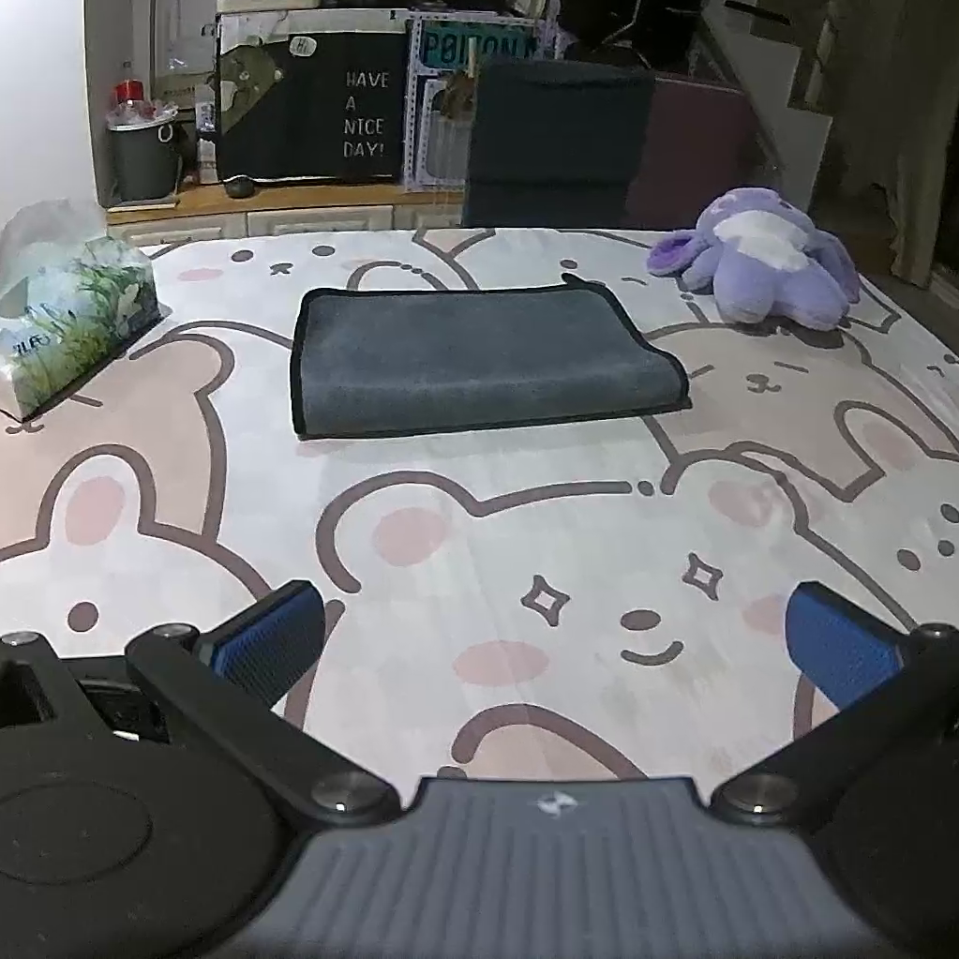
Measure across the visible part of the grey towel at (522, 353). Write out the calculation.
Actual size ≈ 30.4 cm
Edges: (290, 367), (653, 346)
Apparent size = √((653 − 290)² + (367 − 346)²) = 364 px
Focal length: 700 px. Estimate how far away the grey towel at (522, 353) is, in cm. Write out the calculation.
Distance = focal length × actual size / apparent size = 700 × 30.4 / 364 = 58.5 cm
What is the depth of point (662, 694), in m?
0.353
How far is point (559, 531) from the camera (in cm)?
43.9
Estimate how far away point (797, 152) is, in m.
2.446
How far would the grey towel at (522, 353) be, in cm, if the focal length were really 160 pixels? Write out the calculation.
Distance = focal length × actual size / apparent size = 160 × 30.4 / 364 = 13.4 cm
